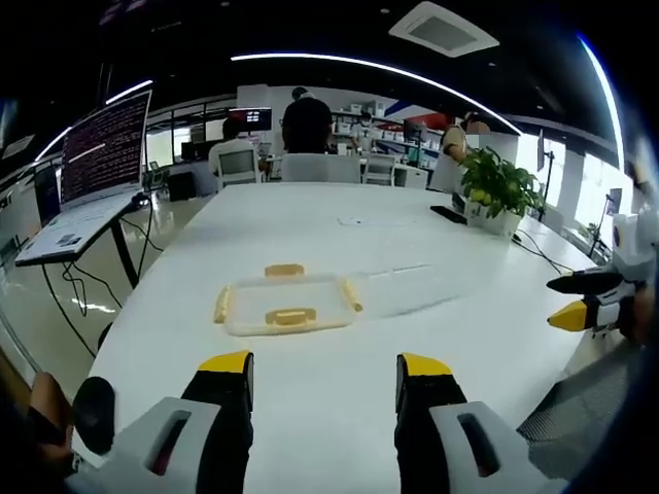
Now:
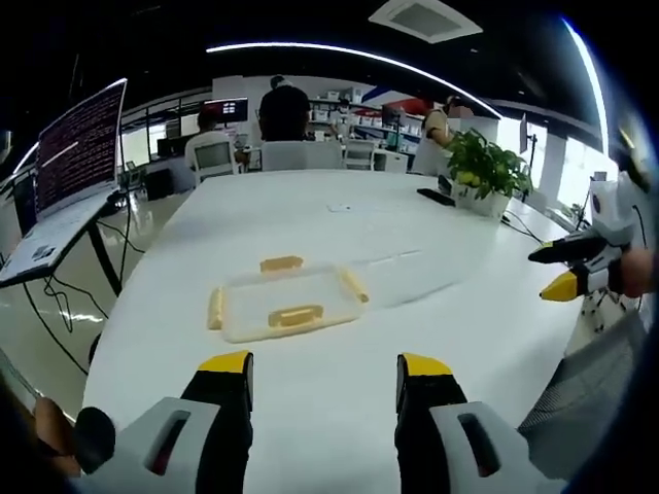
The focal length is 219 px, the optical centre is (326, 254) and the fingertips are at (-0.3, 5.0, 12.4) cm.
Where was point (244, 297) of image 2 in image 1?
[248, 297]
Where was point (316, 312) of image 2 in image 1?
[309, 314]
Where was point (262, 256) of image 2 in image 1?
[268, 262]
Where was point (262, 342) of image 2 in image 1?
[261, 337]
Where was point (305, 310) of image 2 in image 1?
[299, 312]
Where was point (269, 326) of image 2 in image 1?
[266, 324]
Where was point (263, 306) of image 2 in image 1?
[264, 306]
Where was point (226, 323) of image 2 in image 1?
[229, 318]
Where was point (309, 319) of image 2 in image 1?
[302, 321]
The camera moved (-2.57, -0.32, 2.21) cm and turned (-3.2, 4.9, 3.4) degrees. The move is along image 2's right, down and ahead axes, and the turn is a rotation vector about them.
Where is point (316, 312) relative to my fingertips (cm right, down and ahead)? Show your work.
Same point in image 1: (309, 314)
Lens distortion: small
Without the rotation = (309, 314) rotated by (3.2, -4.9, -3.4) degrees = (294, 303)
Shift in x = 294 − 316 = -22 px
Pixels from centre = 294 − 326 = -32 px
Depth = (focal length × move right − pixels from centre × move ahead) / shift = (219 × (-2.57) − (-32) × 2.21) / (-22) = (-562.83 − (-70.72)) / (-22) = -492.11 / (-22) = 22.4 cm
Right of the camera ≈ -1.0 cm
Down from the camera ≈ 6.1 cm
From the fingertips = (right, down, depth) − fingertips = (-1.0, 6.1, 22.4) − (-0.3, 5.0, 12.4) = (-0.7, 1.1, 10.0) cm
Between the fingers? no
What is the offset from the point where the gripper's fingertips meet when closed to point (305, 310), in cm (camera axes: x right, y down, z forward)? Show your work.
Same point in image 1: (299, 312)
Lens distortion: small
Without the rotation = (299, 312) rotated by (3.2, -4.9, -3.4) degrees = (283, 302)
Shift in x = 283 − 305 = -22 px
Pixels from centre = 283 − 326 = -43 px
Depth = (focal length × move right − pixels from centre × move ahead) / shift = (219 × (-2.57) − (-43) × 2.21) / (-22) = (-562.83 − (-95.03)) / (-22) = -467.8 / (-22) = 21.3 cm
Right of the camera ≈ -2.1 cm
Down from the camera ≈ 5.6 cm
From the fingertips = (right, down, depth) − fingertips = (-2.1, 5.6, 21.3) − (-0.3, 5.0, 12.4) = (-1.8, 0.6, 8.9) cm
Between the fingers? no
